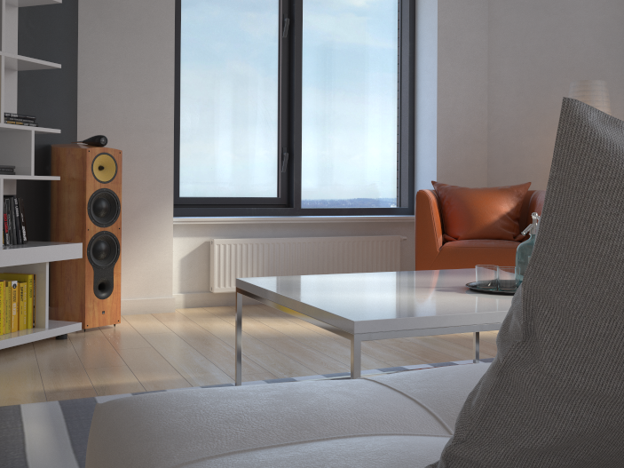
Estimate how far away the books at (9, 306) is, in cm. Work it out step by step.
Edge pixels: (10, 280), (9, 332)
True size ~ 25.7 cm
Apparent size = sqrt((10 - 9)**2 + (332 - 280)**2) = 52 px
Focal length ~ 790 px
Distance from the camera = focal length * true size / apparent size = 790 * 25.7 / 52 = 390.4 cm
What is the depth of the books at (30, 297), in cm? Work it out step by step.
Edge pixels: (26, 273), (27, 327)
True size ~ 27.8 cm
Apparent size = sqrt((27 - 26)**2 + (327 - 273)**2) = 54 px
Distance from the camera = focal length * true size / apparent size = 790 * 27.8 / 54 = 406.7 cm
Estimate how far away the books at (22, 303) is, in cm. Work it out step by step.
Edge pixels: (22, 281), (22, 329)
True size ~ 24.2 cm
Apparent size = 329 - 281 = 48 px
Distance from the camera = focal length * true size / apparent size = 790 * 24.2 / 48 = 398.3 cm
